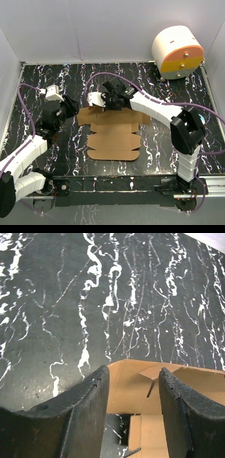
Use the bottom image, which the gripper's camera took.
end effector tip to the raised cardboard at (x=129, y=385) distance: 4.9 inches.
